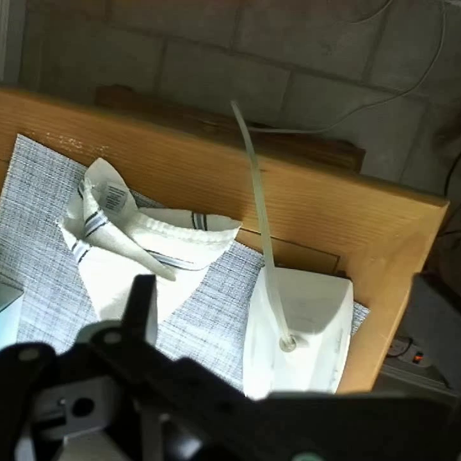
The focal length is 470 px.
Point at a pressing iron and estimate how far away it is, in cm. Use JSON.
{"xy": [299, 315], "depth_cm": 41.2}
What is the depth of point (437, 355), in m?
0.141
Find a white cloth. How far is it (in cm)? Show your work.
Position in the image: (129, 241)
Edge pixels: (62, 221), (199, 284)
Span in pixels = sqrt((199 - 62)**2 + (284 - 221)**2) = 151 px
True span ~ 16.3 cm
Distance from the camera = focal length * true span / span in pixels = 470 * 16.3 / 151 = 50.7 cm
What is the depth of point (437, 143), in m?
1.061
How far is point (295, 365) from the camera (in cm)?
40.8
